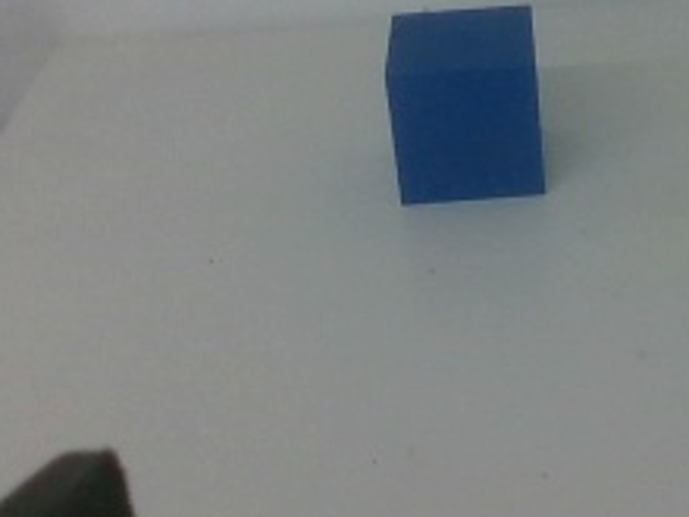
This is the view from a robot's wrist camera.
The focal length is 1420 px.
Seen from the camera, of the spot at (543, 465) and the spot at (465, 239) the further one is the spot at (465, 239).
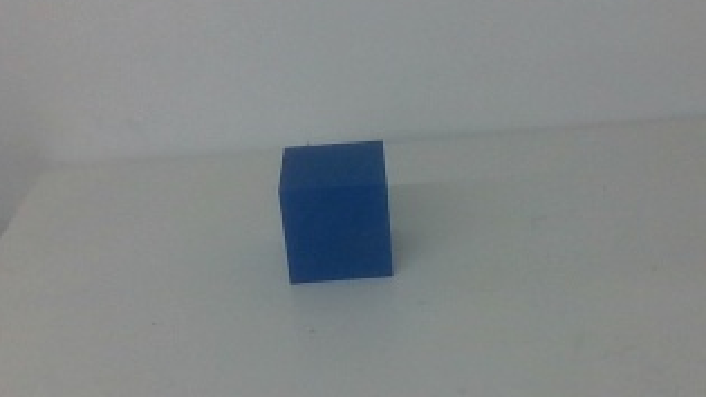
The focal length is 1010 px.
Seen from the camera, of the blue cube at (337, 214) and the spot at (45, 144) the further one is the spot at (45, 144).
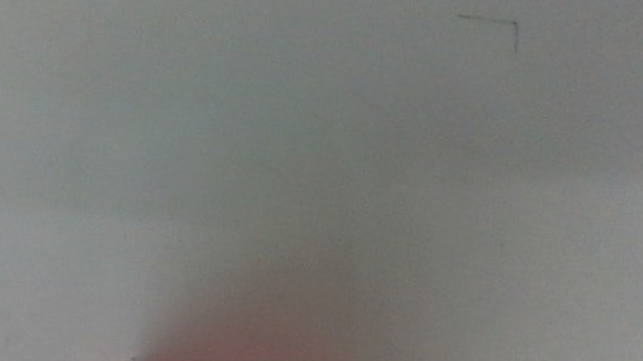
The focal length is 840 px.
Seen from the camera, of the spot at (599, 221) and the spot at (25, 74) the further one is the spot at (599, 221).
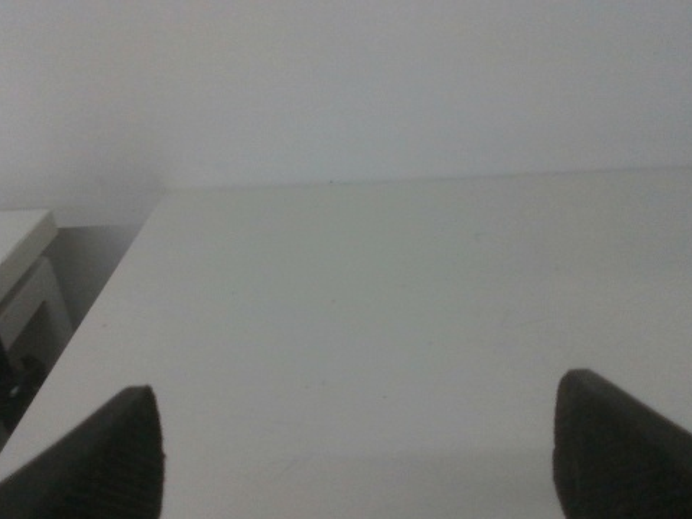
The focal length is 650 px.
Seen from the camera, of the spot at (495, 480) and the spot at (160, 464) the further one is the spot at (495, 480).
